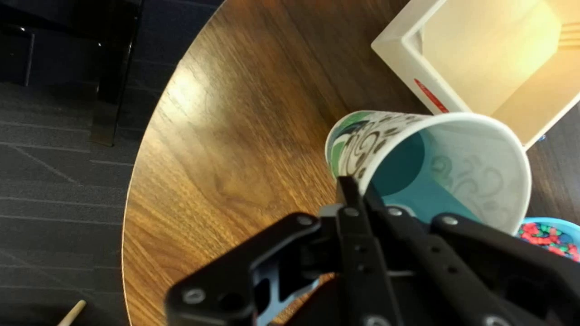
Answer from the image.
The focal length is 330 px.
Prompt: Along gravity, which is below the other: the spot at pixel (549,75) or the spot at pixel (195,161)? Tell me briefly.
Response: The spot at pixel (195,161) is lower.

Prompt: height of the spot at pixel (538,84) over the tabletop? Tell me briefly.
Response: It's 2.1 cm up.

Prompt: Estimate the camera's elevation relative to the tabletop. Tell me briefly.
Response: The camera is at 28.6 cm.

